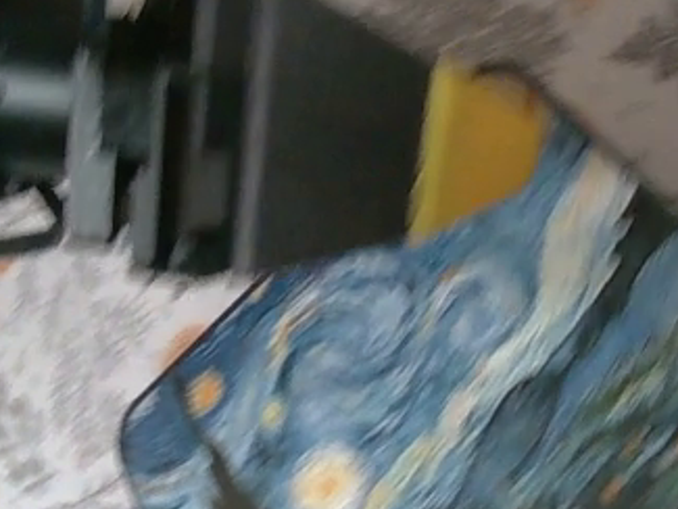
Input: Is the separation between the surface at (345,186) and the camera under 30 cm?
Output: Yep.
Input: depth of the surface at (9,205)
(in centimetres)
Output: 49.1 cm.
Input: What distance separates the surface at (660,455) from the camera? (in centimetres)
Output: 17.1 cm.
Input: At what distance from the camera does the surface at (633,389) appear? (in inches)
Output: 7.0 in.
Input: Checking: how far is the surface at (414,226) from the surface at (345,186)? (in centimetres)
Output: 1.6 cm.
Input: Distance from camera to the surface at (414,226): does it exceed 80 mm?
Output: Yep.
